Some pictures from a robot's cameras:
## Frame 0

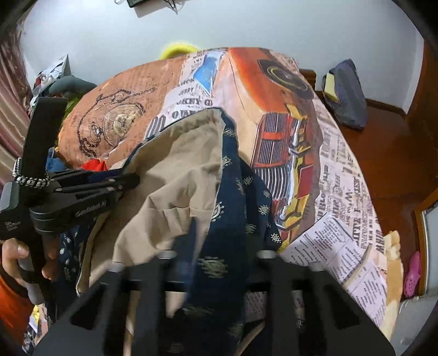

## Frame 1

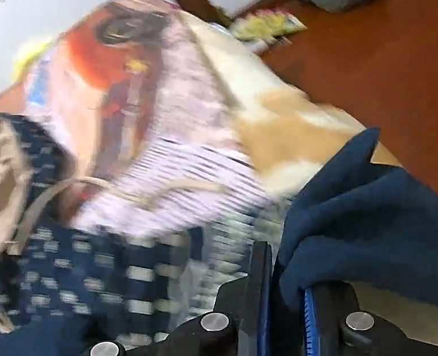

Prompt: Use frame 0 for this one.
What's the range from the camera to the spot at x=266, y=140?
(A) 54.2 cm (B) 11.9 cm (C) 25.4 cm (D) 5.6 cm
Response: (C)

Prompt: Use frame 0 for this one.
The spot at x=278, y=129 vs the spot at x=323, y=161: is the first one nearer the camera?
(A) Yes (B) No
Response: (B)

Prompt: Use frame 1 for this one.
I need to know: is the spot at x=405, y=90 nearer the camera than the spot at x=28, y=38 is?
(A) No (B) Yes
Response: (B)

